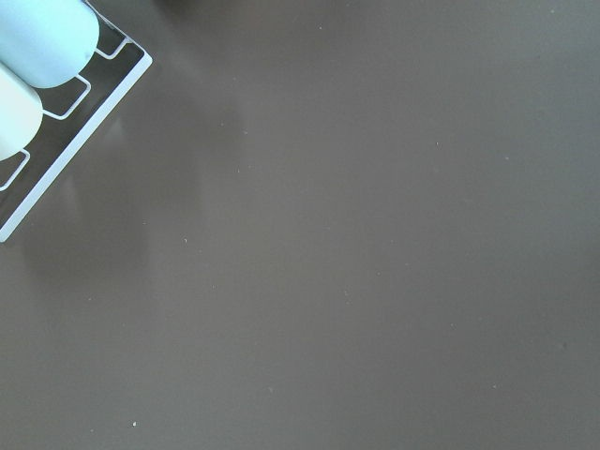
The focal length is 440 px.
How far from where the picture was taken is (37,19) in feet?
0.975

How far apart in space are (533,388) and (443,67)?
278 millimetres

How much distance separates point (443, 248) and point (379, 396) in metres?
0.133

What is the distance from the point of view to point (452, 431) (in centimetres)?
34.9

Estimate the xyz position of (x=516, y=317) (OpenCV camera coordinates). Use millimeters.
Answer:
(175, 73, 354)

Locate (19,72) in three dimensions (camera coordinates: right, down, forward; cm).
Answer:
(-20.6, -11.4, 31.8)

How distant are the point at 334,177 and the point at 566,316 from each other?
22.0 cm

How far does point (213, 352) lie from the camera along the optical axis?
14.80 inches

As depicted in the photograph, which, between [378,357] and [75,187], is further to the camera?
[75,187]

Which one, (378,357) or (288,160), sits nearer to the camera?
(378,357)

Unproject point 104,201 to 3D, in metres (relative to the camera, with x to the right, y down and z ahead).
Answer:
(-0.180, -0.024, 0.402)

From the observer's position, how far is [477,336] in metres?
0.355

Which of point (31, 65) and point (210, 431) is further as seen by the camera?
point (210, 431)

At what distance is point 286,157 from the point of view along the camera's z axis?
0.388 metres

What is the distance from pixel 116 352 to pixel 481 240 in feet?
1.079

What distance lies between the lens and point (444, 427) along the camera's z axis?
0.350m

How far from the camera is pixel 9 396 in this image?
1.280 ft

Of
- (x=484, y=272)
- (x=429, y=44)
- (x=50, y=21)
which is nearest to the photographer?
(x=50, y=21)

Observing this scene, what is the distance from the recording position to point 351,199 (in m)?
0.378

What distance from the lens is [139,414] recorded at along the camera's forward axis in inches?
14.83

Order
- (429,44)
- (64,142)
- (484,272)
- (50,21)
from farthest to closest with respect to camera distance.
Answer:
(64,142)
(429,44)
(484,272)
(50,21)

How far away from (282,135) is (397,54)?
12.5 cm

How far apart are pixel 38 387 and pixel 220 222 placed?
0.722 feet
